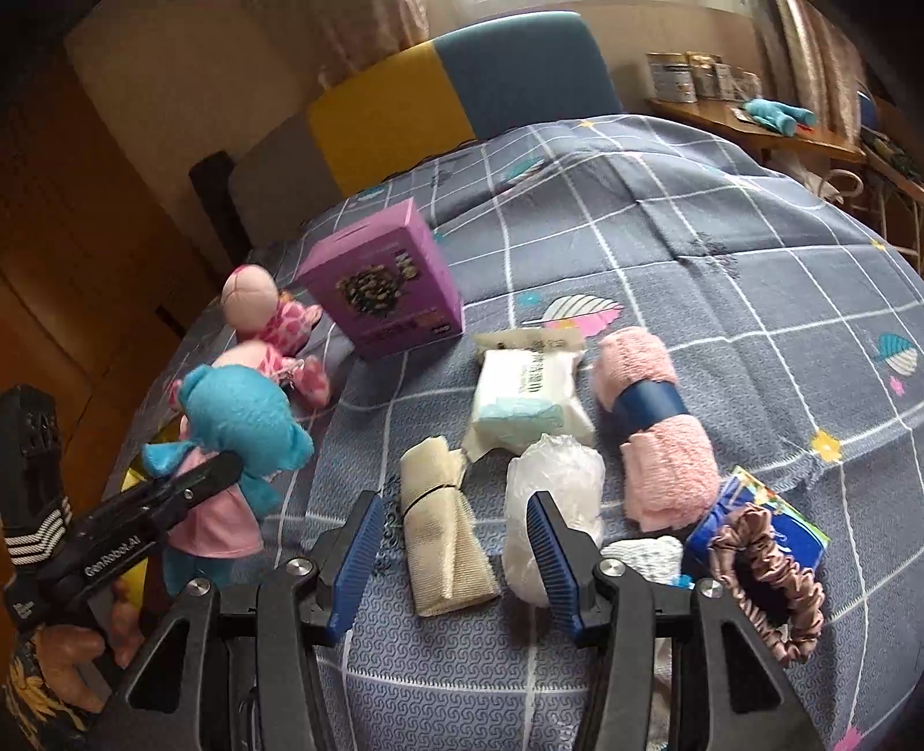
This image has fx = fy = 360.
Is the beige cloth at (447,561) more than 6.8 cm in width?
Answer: No
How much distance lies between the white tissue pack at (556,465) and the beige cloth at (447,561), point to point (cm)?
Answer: 7.5 cm
